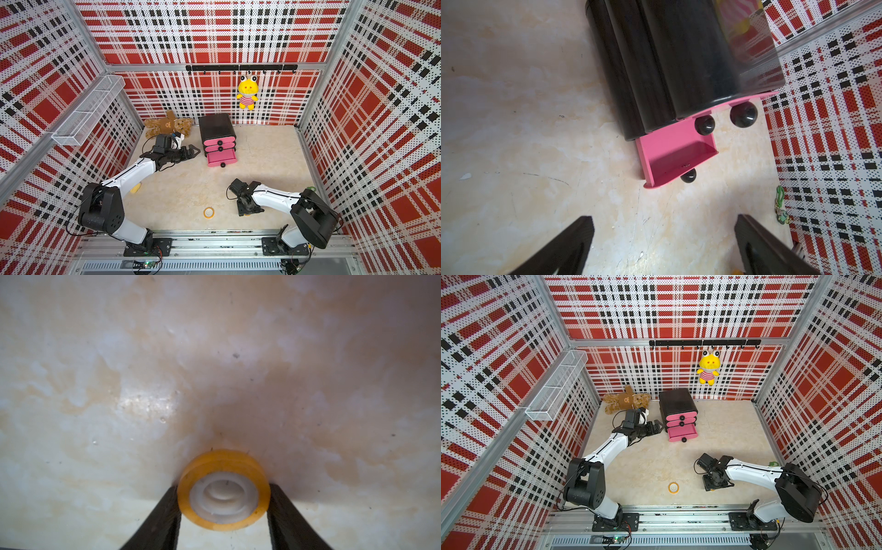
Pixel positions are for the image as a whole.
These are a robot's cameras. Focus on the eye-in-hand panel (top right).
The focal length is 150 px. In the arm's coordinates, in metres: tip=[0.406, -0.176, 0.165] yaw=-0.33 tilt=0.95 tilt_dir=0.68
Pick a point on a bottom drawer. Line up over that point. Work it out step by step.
Bottom drawer: at (679, 152)
Where the gripper would land: (597, 202)
Gap right in the image ≈ 0.132 m
Gap up in the image ≈ 0.075 m
Image right, in the arm's axes = (cos(yaw), sin(yaw)) = (cos(-0.33), sin(-0.33)) = (0.946, -0.324)
Image up, in the arm's axes = (-sin(yaw), cos(yaw)) = (0.324, 0.946)
Move = gap right · image right + gap up · image up = 0.132 · (0.946, -0.324) + 0.075 · (0.324, 0.946) = (0.149, 0.028) m
Goal = tip + move = (0.406, -0.176) + (0.149, 0.028) = (0.555, -0.148) m
Length of the move = √(0.149² + 0.028²) = 0.152 m
Lined up already (within 0.02 m)? 0.152 ≥ 0.02, so no
